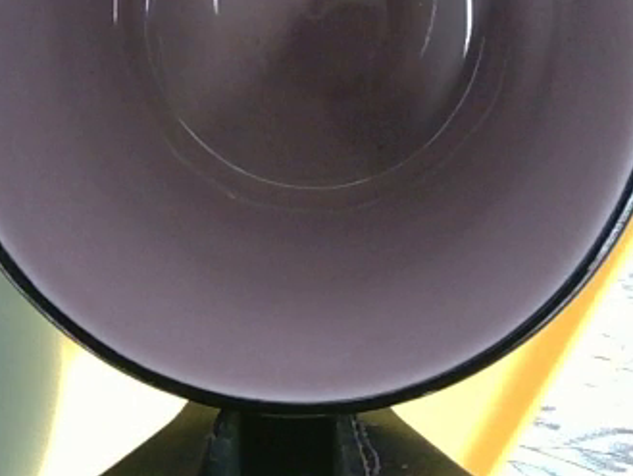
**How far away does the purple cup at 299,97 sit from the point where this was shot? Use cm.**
Approx. 16.0 centimetres.

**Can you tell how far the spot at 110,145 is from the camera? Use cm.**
Approx. 12.4 centimetres.

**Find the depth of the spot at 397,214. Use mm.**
Approx. 133 millimetres.

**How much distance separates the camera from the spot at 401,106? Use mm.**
Approx. 156 millimetres.

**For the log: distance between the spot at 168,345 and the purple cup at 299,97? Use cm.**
Approx. 7.5 centimetres.

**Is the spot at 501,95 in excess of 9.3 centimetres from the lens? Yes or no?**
Yes.

